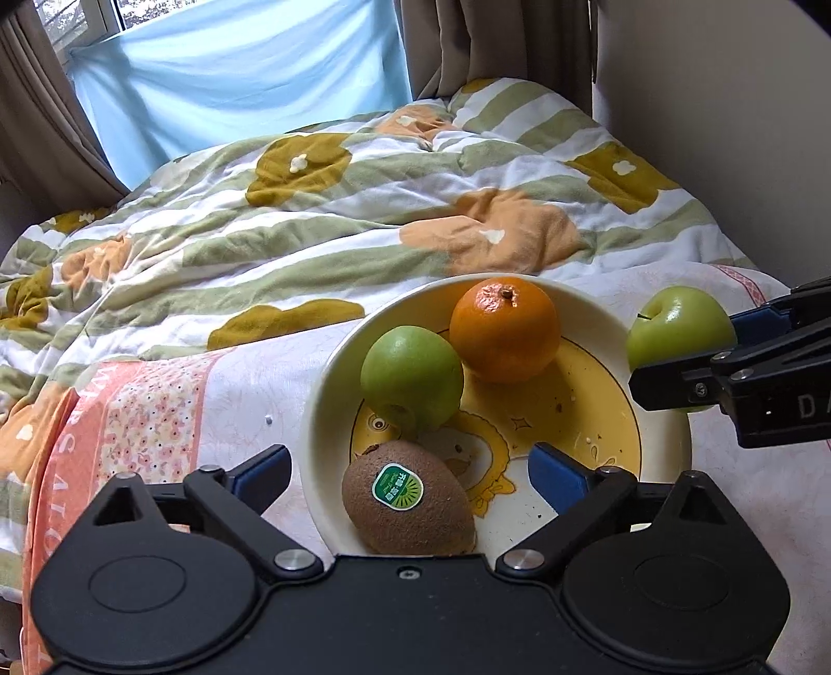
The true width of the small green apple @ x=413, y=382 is 5.4 cm.
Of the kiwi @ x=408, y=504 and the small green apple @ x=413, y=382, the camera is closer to the kiwi.
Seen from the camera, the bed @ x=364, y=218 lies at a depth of 66.7 cm.
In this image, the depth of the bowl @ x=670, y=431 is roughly 16.4 cm.
